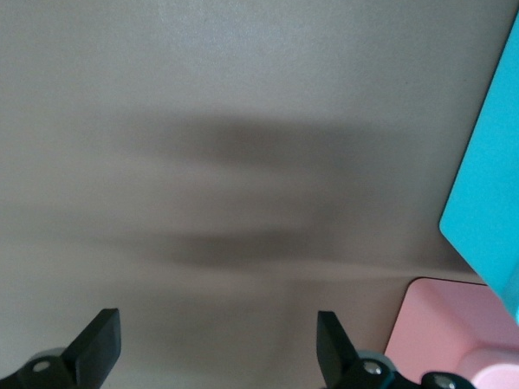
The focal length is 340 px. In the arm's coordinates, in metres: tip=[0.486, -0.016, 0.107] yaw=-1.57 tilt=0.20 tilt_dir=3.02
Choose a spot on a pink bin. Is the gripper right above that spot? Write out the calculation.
Pink bin: at (439, 334)
Going straight down, the gripper lands at: (232, 228)
Offset right in the image ≈ 0.144 m
Offset up in the image ≈ -0.053 m
Image right, in the arm's axes = (cos(yaw), sin(yaw)) = (cos(-1.57), sin(-1.57)) = (0.001, -1.000)
Image up, in the arm's axes = (-sin(yaw), cos(yaw)) = (1.000, 0.001)
Move = offset right × image right + offset up × image up = 0.144 × (0.001, -1.000) + (-0.053) × (1.000, 0.001) = (-0.053, -0.144) m
Target = tip + move = (0.486, -0.016) + (-0.053, -0.144) = (0.433, -0.160) m
Distance to move = √((-0.053)² + (-0.144)²) = 0.153 m
Lined up (within 0.02 m)? 0.153 ≥ 0.02, so no
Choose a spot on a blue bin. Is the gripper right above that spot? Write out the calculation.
Blue bin: at (491, 170)
Going straight down, the gripper lands at: (232, 228)
Offset right in the image ≈ 0.167 m
Offset up in the image ≈ 0.057 m
Image right, in the arm's axes = (cos(yaw), sin(yaw)) = (cos(-1.57), sin(-1.57)) = (0.001, -1.000)
Image up, in the arm's axes = (-sin(yaw), cos(yaw)) = (1.000, 0.001)
Move = offset right × image right + offset up × image up = 0.167 × (0.001, -1.000) + 0.057 × (1.000, 0.001) = (0.057, -0.167) m
Target = tip + move = (0.486, -0.016) + (0.057, -0.167) = (0.543, -0.183) m
Distance to move = √(0.057² + (-0.167)²) = 0.176 m
Lined up (within 0.02 m)? 0.176 ≥ 0.02, so no
